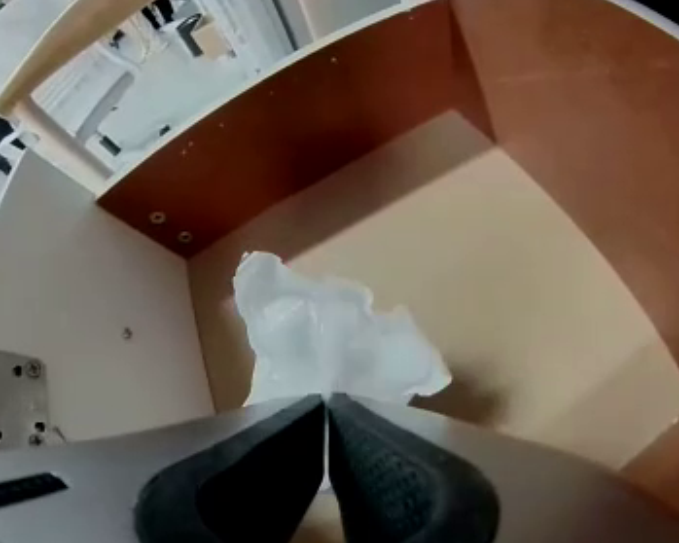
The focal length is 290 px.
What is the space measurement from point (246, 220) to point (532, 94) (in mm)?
227

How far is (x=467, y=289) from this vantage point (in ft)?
0.567

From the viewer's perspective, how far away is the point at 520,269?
0.167 m

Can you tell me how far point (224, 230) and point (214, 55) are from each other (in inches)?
55.10

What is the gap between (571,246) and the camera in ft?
0.528

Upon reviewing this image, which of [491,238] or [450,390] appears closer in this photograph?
[450,390]

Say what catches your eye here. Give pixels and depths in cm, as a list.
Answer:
- crumpled white paper (333,329): 12.2 cm
- open drawer (557,244): 16.4 cm

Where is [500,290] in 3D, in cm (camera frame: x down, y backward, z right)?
(1.3, -16.6, 9.8)

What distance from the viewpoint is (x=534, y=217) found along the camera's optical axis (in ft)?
0.572

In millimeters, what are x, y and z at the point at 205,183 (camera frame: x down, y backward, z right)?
(-63, -195, -97)

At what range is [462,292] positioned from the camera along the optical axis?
173 millimetres

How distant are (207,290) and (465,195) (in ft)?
0.701

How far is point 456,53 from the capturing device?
0.566ft

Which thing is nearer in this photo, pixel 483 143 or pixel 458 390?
pixel 458 390

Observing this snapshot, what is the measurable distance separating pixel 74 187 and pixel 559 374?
319 millimetres

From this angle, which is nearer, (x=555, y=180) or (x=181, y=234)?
(x=555, y=180)

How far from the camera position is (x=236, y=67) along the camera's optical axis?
139.8 cm

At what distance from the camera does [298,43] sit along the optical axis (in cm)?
48.7
